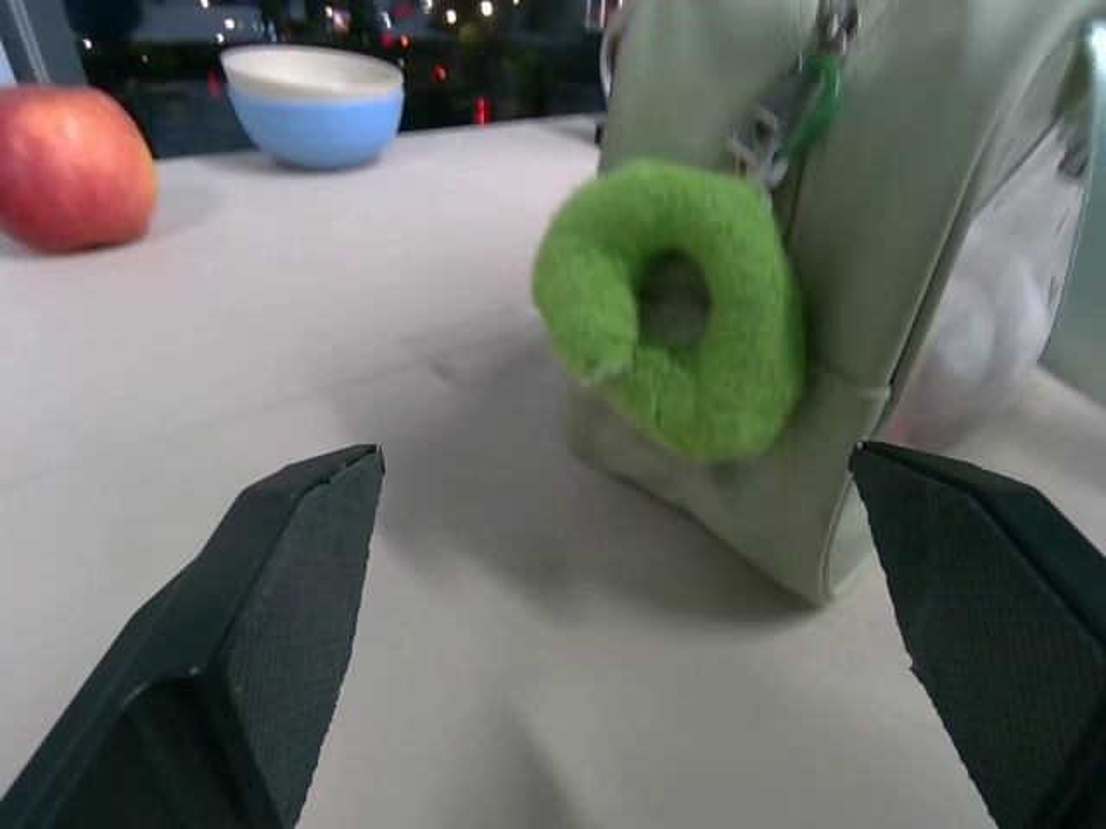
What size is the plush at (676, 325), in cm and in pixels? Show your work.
Real size ≈ 6.7 cm
Edge pixels: (623, 168), (722, 461)
Apparent size = sqrt((722 - 623)^2 + (461 - 168)^2) = 309 px
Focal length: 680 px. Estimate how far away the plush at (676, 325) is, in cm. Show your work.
Depth = focal length * real size / apparent size = 680 * 6.7 / 309 = 14.7 cm
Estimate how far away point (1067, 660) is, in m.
0.061
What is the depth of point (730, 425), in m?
0.146
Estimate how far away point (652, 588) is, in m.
0.194
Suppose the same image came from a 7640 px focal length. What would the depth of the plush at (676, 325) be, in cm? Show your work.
Depth = focal length * real size / apparent size = 7640 * 6.7 / 309 = 165.7 cm
